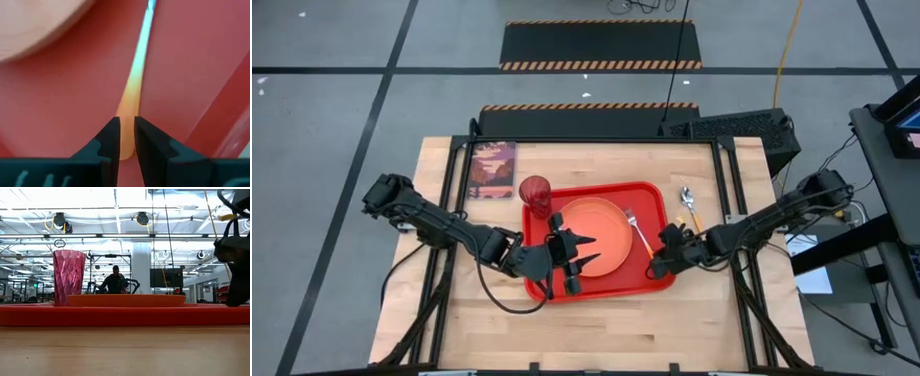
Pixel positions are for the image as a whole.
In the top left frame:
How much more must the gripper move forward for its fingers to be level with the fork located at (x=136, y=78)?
approx. 3.0 cm
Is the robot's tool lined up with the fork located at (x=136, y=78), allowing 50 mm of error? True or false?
true
